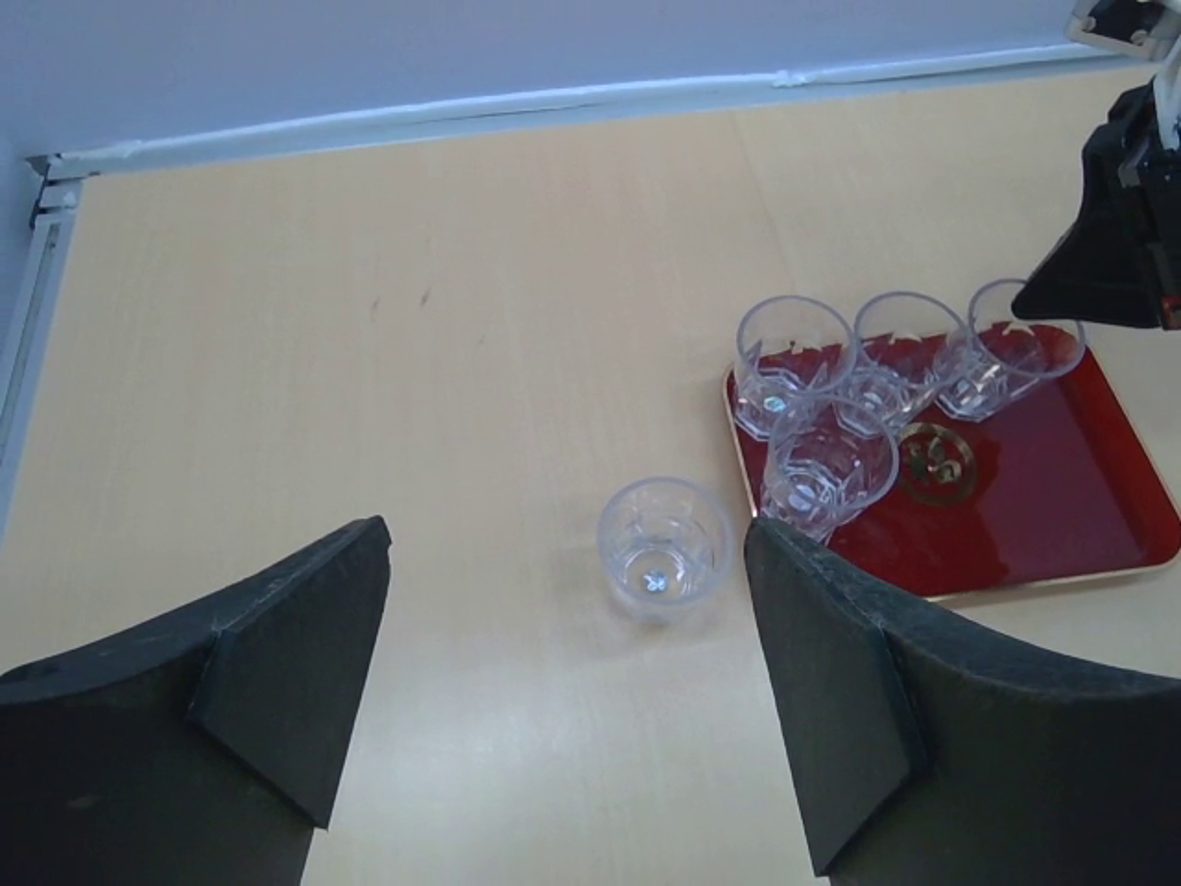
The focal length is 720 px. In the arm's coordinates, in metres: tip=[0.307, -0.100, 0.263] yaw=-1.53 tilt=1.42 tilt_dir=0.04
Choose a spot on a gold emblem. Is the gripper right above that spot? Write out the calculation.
Gold emblem: at (936, 471)
Where the gripper would land: (586, 732)
Offset right in the image ≈ 0.210 m
Offset up in the image ≈ 0.144 m
Image right, in the arm's axes = (cos(yaw), sin(yaw)) = (cos(-1.53), sin(-1.53)) = (0.041, -0.999)
Image up, in the arm's axes = (-sin(yaw), cos(yaw)) = (0.999, 0.041)
Move = offset right × image right + offset up × image up = 0.210 × (0.041, -0.999) + 0.144 × (0.999, 0.041) = (0.152, -0.204) m
Goal = tip + move = (0.307, -0.100) + (0.152, -0.204) = (0.459, -0.304) m
Distance to move = √(0.152² + (-0.204)²) = 0.254 m
Lined up (within 0.02 m)? 0.254 ≥ 0.02, so no
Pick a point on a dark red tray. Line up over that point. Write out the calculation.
Dark red tray: at (1047, 490)
Where the gripper would land: (586, 732)
Offset right in the image ≈ 0.274 m
Offset up in the image ≈ 0.130 m
Image right, in the arm's axes = (cos(yaw), sin(yaw)) = (cos(-1.53), sin(-1.53)) = (0.041, -0.999)
Image up, in the arm's axes = (-sin(yaw), cos(yaw)) = (0.999, 0.041)
Move = offset right × image right + offset up × image up = 0.274 × (0.041, -0.999) + 0.130 × (0.999, 0.041) = (0.141, -0.268) m
Goal = tip + move = (0.307, -0.100) + (0.141, -0.268) = (0.448, -0.368) m
Distance to move = √(0.141² + (-0.268)²) = 0.303 m
Already lined up (within 0.02 m)? 0.303 ≥ 0.02, so no
